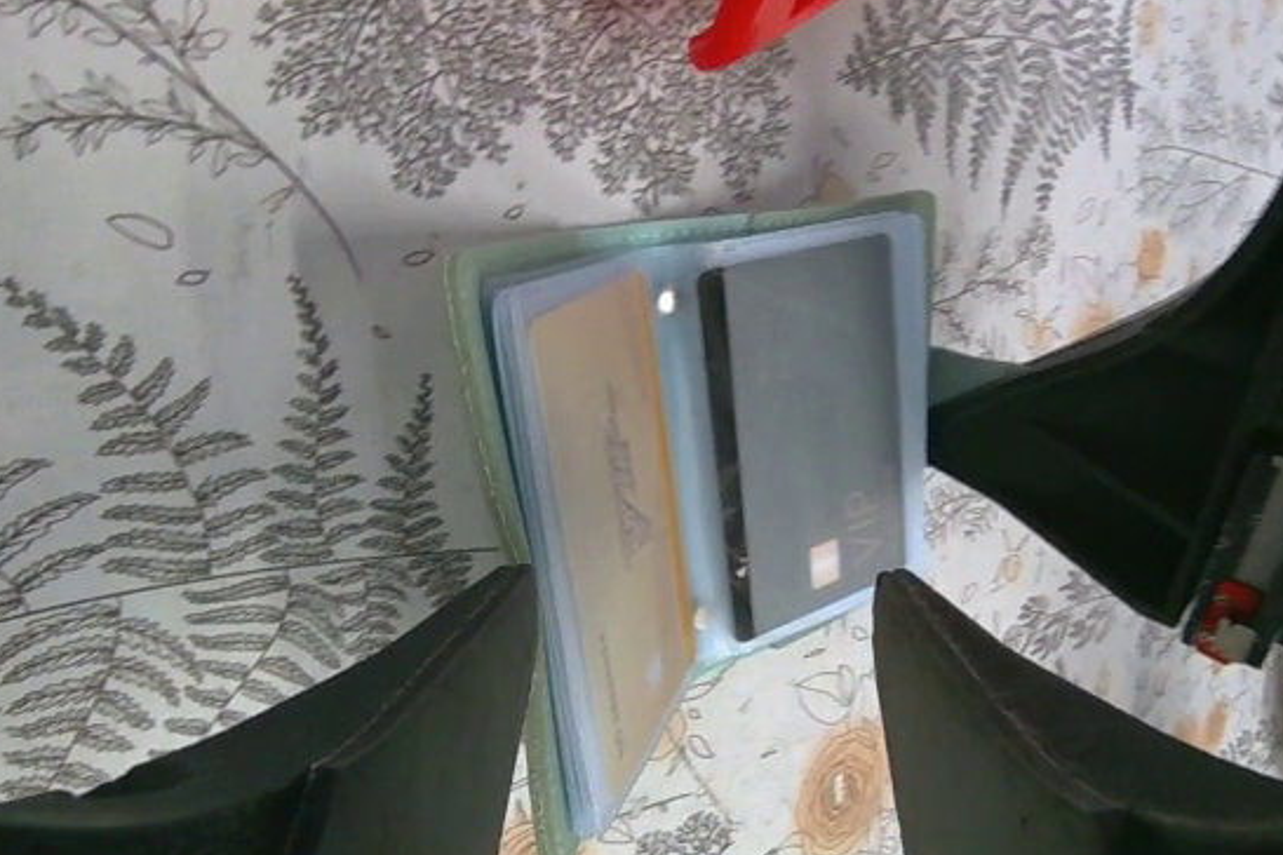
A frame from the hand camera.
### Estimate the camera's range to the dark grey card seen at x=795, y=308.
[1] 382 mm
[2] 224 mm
[2] 224 mm

